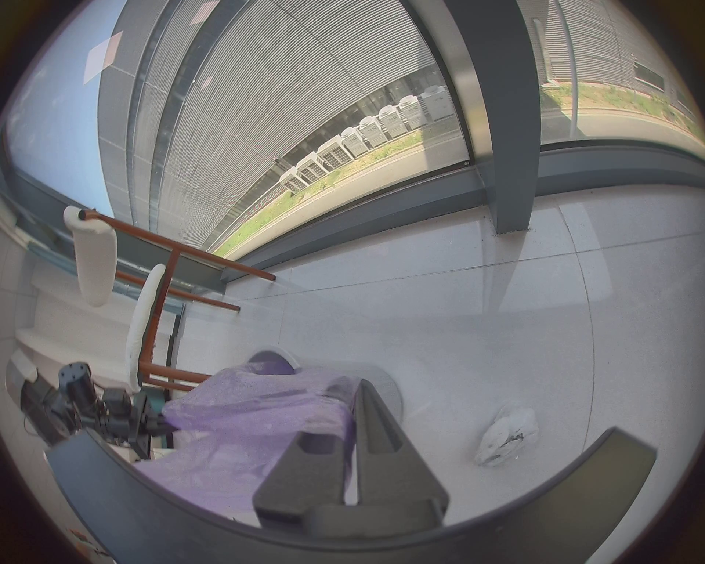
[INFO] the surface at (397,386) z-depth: 13.2 inches
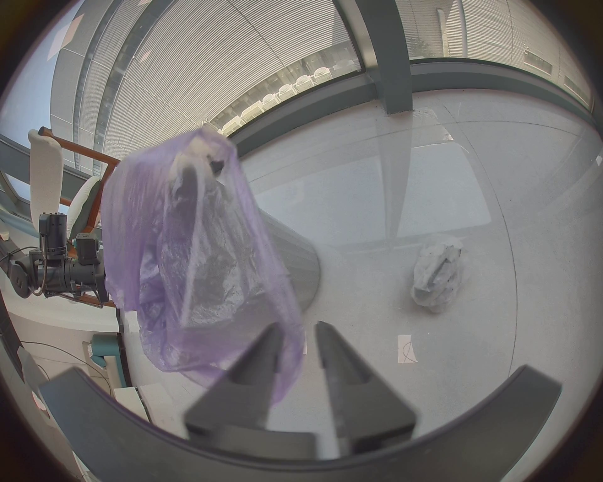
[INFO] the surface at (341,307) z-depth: 10.1 inches
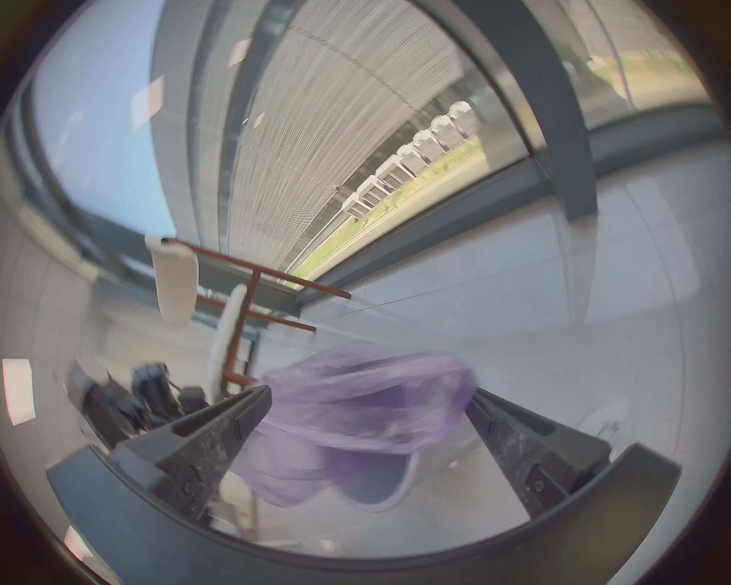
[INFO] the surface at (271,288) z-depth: 48.2 inches
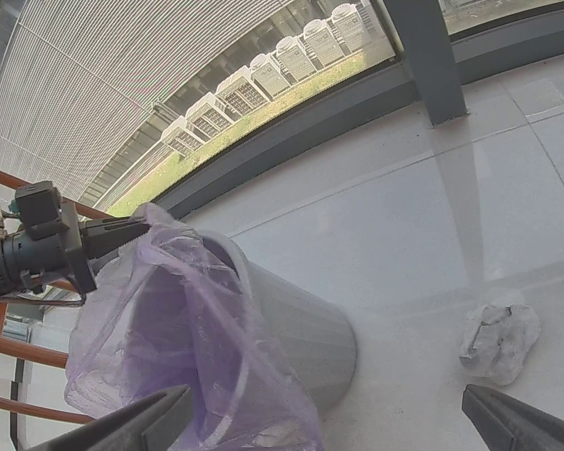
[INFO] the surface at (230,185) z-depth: 27.3 inches
